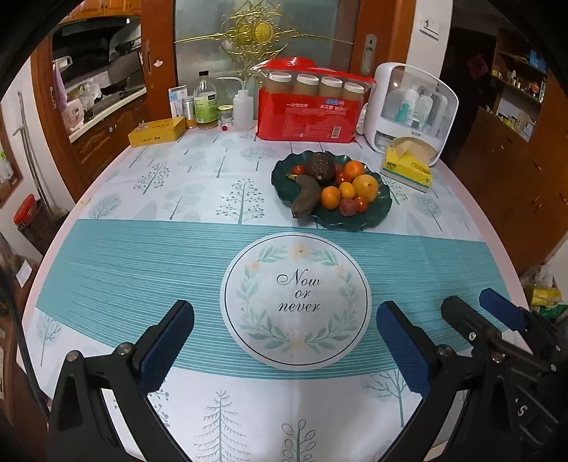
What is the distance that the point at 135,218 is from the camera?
1.133 ft

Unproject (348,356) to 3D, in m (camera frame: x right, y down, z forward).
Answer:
(0.080, 0.140, 0.229)

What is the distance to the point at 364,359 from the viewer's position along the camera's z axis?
0.226 meters

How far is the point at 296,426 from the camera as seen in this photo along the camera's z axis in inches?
6.78

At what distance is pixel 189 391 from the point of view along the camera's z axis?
0.187 m

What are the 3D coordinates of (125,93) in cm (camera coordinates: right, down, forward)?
(-140.4, -131.9, 122.8)

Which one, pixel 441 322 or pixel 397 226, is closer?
pixel 441 322

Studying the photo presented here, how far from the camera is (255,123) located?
63.3 centimetres

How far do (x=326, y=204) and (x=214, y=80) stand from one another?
0.533 metres

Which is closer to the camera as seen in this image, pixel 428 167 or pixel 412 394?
pixel 412 394

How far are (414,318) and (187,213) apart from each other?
0.407 meters

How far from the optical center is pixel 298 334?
245 mm

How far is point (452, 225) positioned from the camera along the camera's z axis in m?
0.399

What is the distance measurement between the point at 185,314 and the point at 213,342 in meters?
0.159

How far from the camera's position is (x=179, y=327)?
9.1 centimetres

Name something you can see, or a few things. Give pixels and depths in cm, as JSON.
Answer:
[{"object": "table", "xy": [462, 199], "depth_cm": 48.1}]

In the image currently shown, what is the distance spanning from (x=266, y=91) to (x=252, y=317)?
0.489 metres
